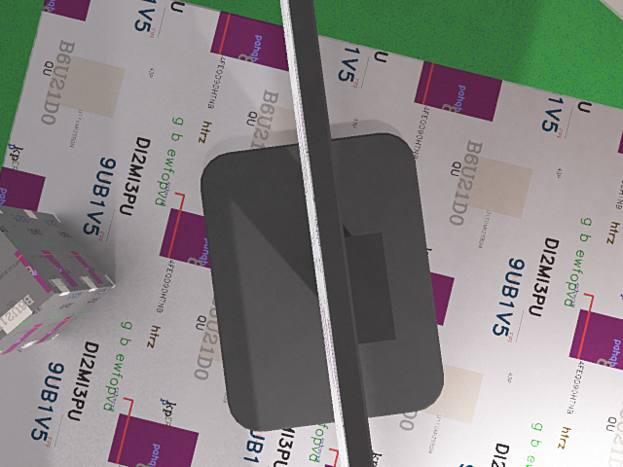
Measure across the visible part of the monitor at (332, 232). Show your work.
Physical size: about 16.9 cm
Edge pixels: (208, 248), (423, 221)
Apparent size = sqrt((423 - 208)^2 + (248 - 221)^2) = 217 px
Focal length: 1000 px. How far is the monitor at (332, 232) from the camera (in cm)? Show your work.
Depth = focal length * physical size / apparent size = 1000 * 16.9 / 217 = 77.9 cm
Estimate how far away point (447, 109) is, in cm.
79.4
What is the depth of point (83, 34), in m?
0.80
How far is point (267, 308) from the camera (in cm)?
78.0
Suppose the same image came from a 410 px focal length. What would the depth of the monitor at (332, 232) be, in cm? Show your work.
Depth = focal length * physical size / apparent size = 410 * 16.9 / 217 = 31.9 cm
